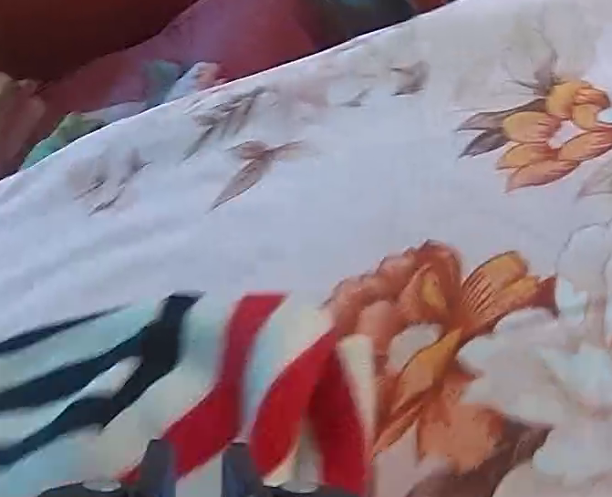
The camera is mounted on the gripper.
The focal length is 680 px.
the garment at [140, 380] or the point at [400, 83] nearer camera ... the garment at [140, 380]
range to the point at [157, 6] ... 159 centimetres
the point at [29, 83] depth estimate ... 162 centimetres
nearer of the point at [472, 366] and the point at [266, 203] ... the point at [472, 366]
